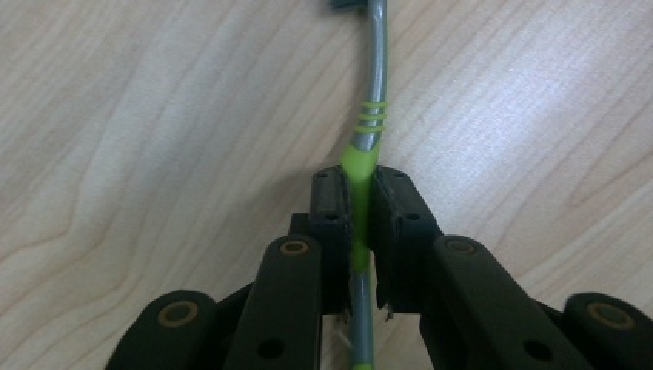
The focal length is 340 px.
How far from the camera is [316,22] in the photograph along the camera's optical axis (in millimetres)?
101

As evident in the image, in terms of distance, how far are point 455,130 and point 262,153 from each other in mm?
62

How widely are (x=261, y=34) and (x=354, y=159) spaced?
49mm

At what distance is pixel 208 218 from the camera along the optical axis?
0.110m

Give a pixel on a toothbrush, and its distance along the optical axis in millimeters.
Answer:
(368, 127), 93 millimeters

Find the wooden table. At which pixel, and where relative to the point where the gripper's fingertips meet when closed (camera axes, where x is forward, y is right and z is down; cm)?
[139, 116], offset (-0.9, -6.9, -2.9)

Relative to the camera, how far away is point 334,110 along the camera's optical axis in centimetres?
10.5

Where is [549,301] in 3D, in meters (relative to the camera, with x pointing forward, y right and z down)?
(0.115, 0.077, 0.040)

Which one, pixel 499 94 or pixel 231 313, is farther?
pixel 499 94

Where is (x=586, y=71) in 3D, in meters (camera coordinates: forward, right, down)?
(0.103, 0.081, -0.035)

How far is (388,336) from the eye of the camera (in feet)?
0.376

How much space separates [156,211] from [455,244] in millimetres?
92

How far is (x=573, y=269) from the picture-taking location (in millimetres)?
114

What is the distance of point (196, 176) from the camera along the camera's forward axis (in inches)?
4.25

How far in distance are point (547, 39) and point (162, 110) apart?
121 millimetres

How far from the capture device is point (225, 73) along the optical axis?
10.3 cm

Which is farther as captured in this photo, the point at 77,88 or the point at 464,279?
the point at 77,88

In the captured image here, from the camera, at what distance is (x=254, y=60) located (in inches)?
4.04
